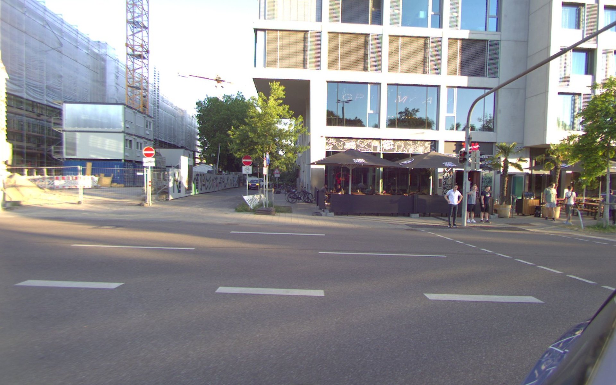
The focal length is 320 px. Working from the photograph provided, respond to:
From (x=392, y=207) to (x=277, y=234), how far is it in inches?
330

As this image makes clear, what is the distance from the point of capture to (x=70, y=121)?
33.0 meters

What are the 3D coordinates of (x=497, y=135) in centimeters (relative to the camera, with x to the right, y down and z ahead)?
(1365, -360, 2241)

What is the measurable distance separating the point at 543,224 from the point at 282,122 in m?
13.2

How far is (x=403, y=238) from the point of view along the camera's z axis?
32.3ft

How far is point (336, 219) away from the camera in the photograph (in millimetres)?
14395

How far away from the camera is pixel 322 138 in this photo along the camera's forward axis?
2172 cm

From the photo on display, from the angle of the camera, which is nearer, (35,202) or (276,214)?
(276,214)

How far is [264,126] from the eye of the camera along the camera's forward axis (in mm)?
17239

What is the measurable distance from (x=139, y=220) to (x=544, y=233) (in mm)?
15833

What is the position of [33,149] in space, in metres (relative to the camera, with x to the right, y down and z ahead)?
(-32.41, -4.56, 38.14)

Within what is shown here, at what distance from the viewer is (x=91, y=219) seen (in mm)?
12586

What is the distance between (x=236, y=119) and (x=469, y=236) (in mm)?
12642

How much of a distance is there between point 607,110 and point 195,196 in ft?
80.5

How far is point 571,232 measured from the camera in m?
12.9

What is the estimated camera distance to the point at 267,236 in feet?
31.4

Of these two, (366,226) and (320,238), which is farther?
(366,226)

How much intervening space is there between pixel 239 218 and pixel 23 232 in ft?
23.7

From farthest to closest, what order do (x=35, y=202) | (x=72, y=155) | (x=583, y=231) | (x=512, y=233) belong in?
(x=72, y=155), (x=35, y=202), (x=583, y=231), (x=512, y=233)

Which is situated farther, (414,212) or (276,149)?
(276,149)

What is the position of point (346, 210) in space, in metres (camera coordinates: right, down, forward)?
(2.16, 1.05, 16.21)

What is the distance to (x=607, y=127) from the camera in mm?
13705

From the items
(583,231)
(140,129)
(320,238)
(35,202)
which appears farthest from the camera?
(140,129)
